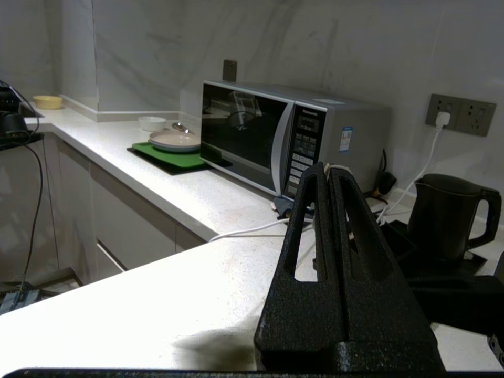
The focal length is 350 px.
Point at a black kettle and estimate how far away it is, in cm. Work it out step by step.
Location: (449, 198)
Edge pixels: (411, 212), (497, 227)
Size in the image = √((497 - 411)² + (227 - 212)²) = 87 px
Real size ≈ 18.2 cm
Distance from the camera = focal length × real size / size in the image = 350 × 18.2 / 87 = 73.2 cm
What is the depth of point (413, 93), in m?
1.003
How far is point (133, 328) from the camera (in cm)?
48.0
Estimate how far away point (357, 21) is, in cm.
106.8
